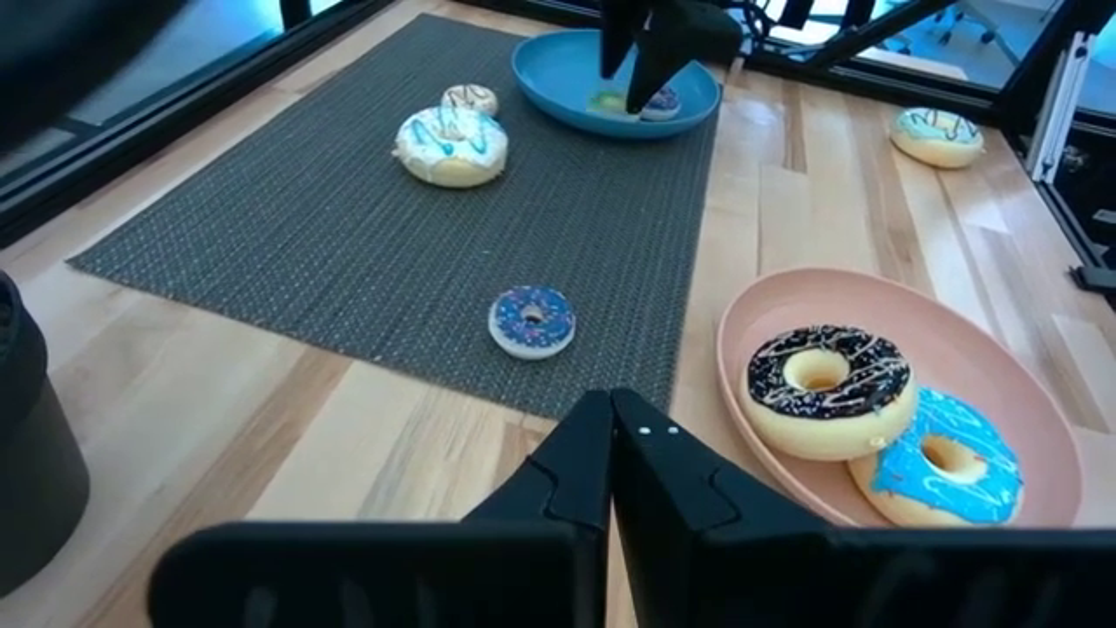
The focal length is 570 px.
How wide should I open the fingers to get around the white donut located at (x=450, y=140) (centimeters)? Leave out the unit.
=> 8.2
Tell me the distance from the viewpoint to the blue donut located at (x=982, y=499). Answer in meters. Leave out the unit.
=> 0.256
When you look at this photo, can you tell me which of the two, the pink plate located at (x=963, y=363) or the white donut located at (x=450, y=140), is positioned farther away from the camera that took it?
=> white donut
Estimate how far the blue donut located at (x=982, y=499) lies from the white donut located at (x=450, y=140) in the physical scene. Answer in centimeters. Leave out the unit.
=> 38.6
